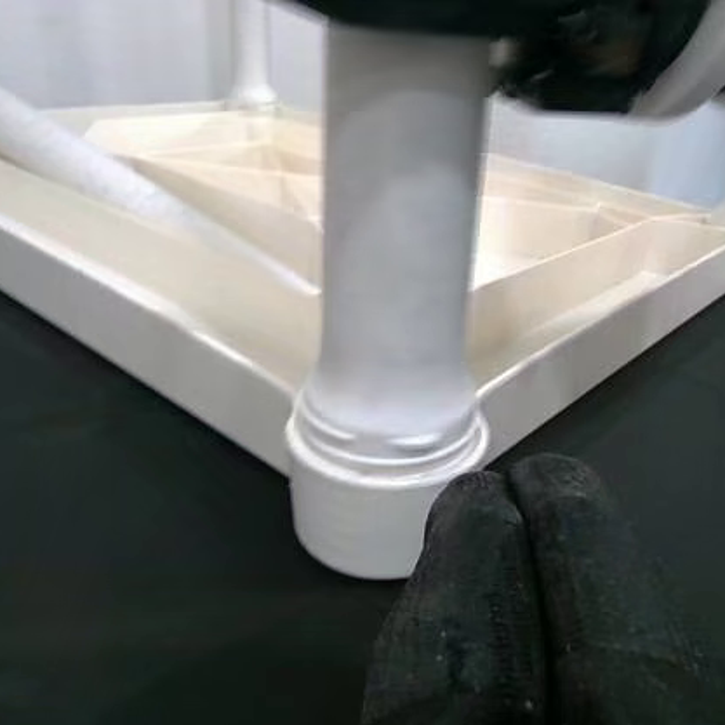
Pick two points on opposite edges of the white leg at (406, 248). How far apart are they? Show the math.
Physical span ~ 12.1 cm
Opposite edges: (372, 578), (428, 36)
Span in pixels = sqrt((428 - 372)**2 + (578 - 36)**2) = 545 px
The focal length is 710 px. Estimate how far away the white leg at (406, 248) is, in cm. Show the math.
Distance from the camera = focal length * physical span / span in pixels = 710 * 12.1 / 545 = 15.8 cm
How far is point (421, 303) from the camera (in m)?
0.15
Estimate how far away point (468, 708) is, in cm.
5.6
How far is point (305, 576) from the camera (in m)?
0.18
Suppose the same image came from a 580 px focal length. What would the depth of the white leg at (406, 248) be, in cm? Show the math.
Distance from the camera = focal length * physical span / span in pixels = 580 * 12.1 / 545 = 12.9 cm
